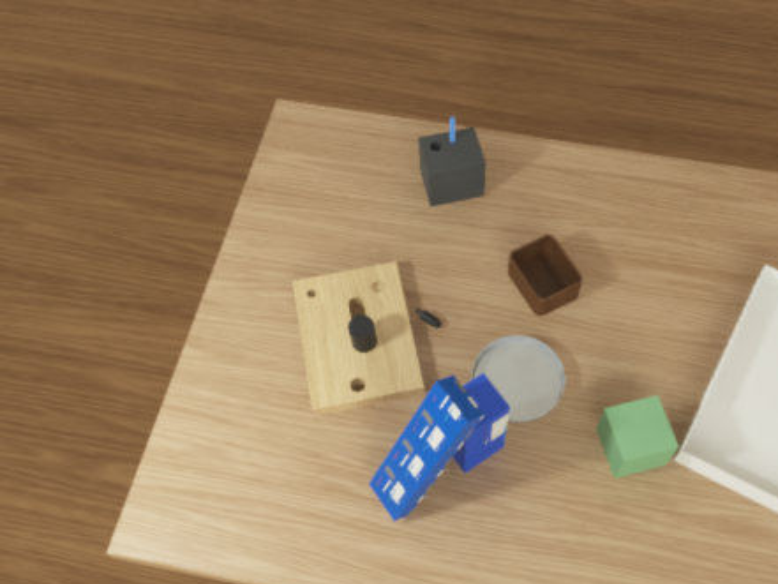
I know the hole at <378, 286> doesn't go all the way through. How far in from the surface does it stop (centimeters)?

0.8

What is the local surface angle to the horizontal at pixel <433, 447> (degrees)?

59

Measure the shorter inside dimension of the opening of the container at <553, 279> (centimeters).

5.9

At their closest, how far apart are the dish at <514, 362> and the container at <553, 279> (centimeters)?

4.1

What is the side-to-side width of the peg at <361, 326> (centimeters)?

3.1

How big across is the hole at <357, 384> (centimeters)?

1.8

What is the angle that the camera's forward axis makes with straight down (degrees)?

30

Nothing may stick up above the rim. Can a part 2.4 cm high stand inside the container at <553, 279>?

Yes.

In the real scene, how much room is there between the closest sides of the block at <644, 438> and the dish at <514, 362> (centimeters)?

5.2

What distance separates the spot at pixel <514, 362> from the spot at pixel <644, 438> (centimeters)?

18.7

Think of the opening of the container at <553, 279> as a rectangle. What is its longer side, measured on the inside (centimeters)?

7.5

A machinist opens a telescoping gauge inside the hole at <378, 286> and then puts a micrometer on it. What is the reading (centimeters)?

1.8

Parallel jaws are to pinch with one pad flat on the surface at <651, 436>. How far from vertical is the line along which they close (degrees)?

0

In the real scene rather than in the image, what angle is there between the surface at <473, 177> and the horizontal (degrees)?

90

